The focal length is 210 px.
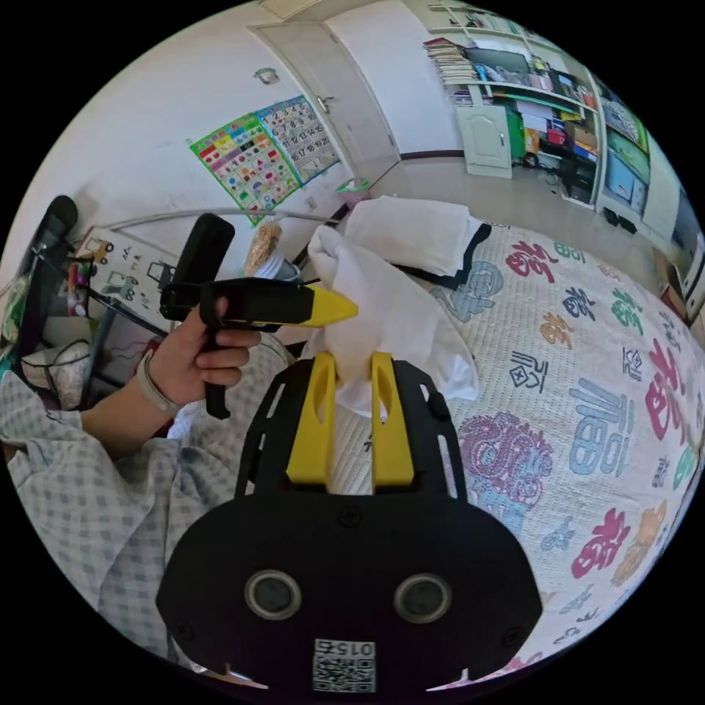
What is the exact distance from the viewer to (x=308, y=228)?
157.5 cm

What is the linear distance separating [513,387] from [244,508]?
15.72 inches

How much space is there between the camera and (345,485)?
0.342 meters

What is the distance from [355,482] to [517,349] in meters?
0.388

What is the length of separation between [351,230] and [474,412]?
51.8 centimetres

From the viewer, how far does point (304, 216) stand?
4.834 ft

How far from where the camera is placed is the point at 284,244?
59.00 inches

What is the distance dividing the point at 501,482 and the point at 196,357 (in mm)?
433

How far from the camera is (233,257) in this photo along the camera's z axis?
49.50 inches

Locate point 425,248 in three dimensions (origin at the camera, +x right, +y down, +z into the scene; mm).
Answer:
(165, -233, 395)

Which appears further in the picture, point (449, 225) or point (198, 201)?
point (198, 201)

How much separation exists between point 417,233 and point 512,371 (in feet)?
1.141

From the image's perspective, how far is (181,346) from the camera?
0.139m

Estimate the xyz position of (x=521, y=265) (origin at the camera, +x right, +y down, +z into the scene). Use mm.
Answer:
(413, -217, 363)

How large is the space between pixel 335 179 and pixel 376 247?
1722 millimetres

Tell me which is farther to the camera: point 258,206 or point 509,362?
point 258,206

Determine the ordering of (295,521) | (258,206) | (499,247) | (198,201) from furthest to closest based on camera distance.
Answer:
(258,206) > (198,201) > (499,247) > (295,521)

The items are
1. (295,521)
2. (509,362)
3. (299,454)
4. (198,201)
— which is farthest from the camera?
(198,201)

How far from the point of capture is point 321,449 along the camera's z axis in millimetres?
67

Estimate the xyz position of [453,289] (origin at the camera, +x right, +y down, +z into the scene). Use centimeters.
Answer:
(23.8, -15.2, 42.4)

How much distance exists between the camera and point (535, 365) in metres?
0.282

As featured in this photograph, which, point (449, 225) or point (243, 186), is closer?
point (449, 225)

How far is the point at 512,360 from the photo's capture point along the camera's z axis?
12.11 inches
